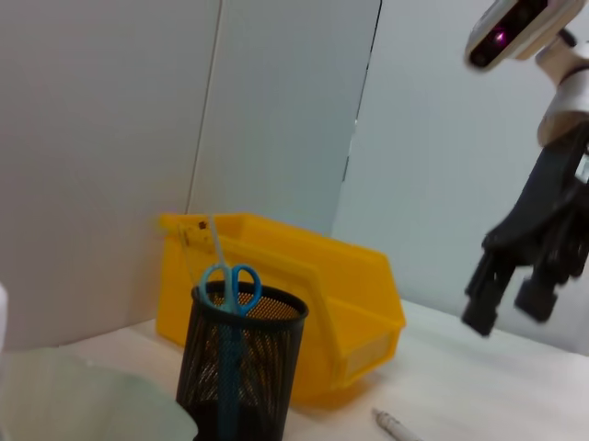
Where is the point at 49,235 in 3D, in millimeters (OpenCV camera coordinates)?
(-196, 11, 465)

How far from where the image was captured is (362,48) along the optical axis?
88.8 centimetres

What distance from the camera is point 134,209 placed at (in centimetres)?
54.1

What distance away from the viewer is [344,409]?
1.590 feet

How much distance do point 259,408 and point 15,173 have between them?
25.2 cm

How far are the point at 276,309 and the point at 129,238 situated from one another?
195mm

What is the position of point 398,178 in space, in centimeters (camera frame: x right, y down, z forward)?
(17.8, -7.0, 90.3)

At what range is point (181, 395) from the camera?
1.251 ft

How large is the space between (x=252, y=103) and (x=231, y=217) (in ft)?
0.473

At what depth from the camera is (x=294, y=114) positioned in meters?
0.756

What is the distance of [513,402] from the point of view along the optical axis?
570 millimetres

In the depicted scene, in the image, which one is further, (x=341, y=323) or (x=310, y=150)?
(x=310, y=150)

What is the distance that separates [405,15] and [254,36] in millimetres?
358

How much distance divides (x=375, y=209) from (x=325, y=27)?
11.96 inches

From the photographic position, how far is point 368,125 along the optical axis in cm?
92.4

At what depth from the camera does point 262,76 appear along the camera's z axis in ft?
2.202

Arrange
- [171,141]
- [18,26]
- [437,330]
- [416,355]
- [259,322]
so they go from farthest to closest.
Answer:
1. [437,330]
2. [416,355]
3. [171,141]
4. [18,26]
5. [259,322]

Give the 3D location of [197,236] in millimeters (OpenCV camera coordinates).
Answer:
(-83, 13, 514)

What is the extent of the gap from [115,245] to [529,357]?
529mm

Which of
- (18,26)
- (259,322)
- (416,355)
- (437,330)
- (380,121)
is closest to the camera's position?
(259,322)

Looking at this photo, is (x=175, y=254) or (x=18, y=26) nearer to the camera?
(x=18, y=26)

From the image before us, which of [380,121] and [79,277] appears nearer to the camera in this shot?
[79,277]

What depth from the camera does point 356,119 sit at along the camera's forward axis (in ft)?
3.058
